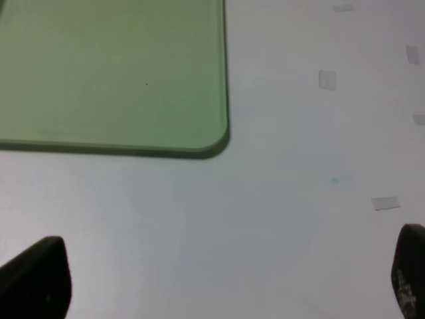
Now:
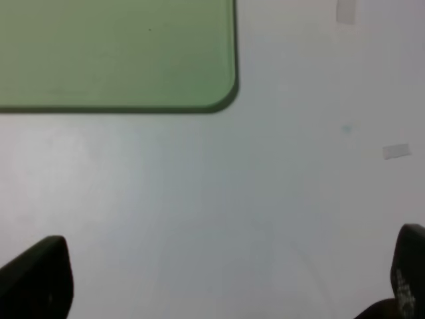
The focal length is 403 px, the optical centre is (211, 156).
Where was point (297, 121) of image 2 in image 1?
[287, 171]
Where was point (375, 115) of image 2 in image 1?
[362, 169]
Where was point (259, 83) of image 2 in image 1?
[250, 135]
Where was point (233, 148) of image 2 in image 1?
[223, 192]
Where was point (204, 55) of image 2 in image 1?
[198, 107]
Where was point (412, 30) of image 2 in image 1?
[389, 99]
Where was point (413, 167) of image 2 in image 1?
[403, 218]
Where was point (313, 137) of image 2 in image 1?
[303, 185]
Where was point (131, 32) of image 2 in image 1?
[131, 85]
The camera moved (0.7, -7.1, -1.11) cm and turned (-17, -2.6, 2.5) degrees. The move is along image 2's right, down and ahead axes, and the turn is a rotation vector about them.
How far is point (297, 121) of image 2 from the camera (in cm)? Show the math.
In image 1: (287, 171)
Lens distortion: small
With the camera's turn undone = (287, 171) rotated by (17, 2.6, -2.5) degrees = (307, 45)
Disparity in y = 45 - 121 = -76 px
Pixels from centre = 45 - 156 = -111 px
Depth = (focal length * move down - pixels from centre * move ahead) / disparity = (403 * (-7.1) - (-111) * (-1.11)) / (-76) = (-2861.3 - 123.21) / (-76) = -2984.51 / (-76) = 39.3 cm
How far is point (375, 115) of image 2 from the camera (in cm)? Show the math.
In image 1: (362, 169)
Lens distortion: small
With the camera's turn undone = (362, 169) rotated by (17, 2.6, -2.5) degrees = (387, 38)
Disparity in y = 38 - 115 = -77 px
Pixels from centre = 38 - 156 = -118 px
Depth = (focal length * move down - pixels from centre * move ahead) / disparity = (403 * (-7.1) - (-118) * (-1.11)) / (-77) = (-2861.3 - 130.98) / (-77) = -2992.28 / (-77) = 38.9 cm
